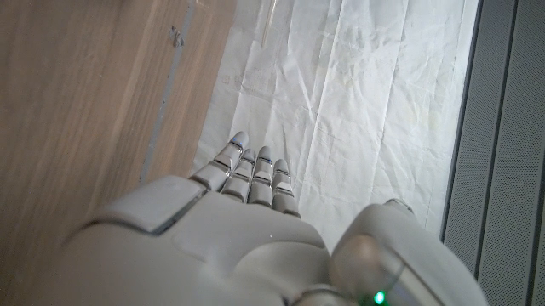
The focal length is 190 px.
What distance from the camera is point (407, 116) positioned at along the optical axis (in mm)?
649

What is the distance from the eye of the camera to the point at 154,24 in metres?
0.205

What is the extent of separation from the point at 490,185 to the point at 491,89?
1.853 ft

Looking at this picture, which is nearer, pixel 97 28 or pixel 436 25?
pixel 97 28

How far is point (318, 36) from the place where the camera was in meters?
0.596

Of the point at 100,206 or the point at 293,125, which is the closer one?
the point at 100,206

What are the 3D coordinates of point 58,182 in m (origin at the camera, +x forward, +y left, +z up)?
(0.141, 0.162, -0.016)

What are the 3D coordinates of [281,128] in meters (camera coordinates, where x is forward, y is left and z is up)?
(0.570, -0.018, 0.086)

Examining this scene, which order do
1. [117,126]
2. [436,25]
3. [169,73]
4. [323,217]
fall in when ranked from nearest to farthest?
[117,126] < [169,73] < [323,217] < [436,25]

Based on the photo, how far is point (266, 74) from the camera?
1.854 feet

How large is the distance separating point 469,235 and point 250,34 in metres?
1.527

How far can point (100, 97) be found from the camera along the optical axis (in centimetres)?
15.9

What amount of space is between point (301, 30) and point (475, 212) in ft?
4.526

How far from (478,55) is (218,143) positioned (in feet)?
5.984

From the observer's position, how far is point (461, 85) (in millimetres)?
689

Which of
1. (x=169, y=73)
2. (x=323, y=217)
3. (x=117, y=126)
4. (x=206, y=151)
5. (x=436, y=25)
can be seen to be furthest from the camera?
(x=436, y=25)

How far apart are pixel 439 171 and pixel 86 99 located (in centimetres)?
89.8

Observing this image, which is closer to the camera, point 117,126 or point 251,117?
point 117,126

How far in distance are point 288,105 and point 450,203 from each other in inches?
53.41

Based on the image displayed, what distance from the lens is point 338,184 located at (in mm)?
600

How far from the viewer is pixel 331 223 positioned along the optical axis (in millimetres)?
594

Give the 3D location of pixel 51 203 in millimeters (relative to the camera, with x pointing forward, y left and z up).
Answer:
(139, 165, -30)

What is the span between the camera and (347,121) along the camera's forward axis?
608mm
